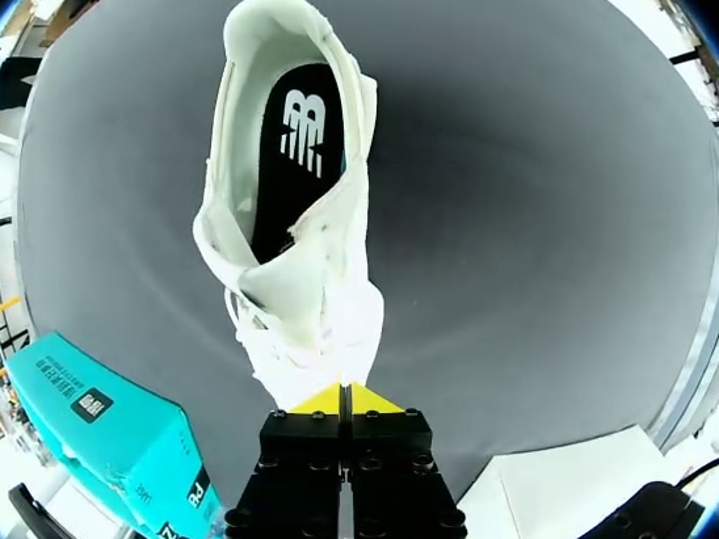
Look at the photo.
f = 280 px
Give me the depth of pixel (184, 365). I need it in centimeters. 25 centimeters
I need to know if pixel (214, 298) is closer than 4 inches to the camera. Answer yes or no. No
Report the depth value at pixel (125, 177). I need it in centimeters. 21 centimeters
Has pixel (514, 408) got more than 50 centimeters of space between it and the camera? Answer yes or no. No
